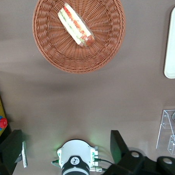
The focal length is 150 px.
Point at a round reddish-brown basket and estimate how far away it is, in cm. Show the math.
Location: (50, 47)
Endpoints: (32, 31), (124, 31)
Apparent span = 124 - 32 = 92 px
True span: about 29.2 cm
Distance from the camera = focal length * true span / apparent span = 150 * 29.2 / 92 = 47.6 cm
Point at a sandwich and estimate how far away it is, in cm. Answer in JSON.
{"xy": [75, 25], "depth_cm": 42.6}
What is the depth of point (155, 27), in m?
0.520
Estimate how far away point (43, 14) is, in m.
0.473
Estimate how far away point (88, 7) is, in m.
0.481
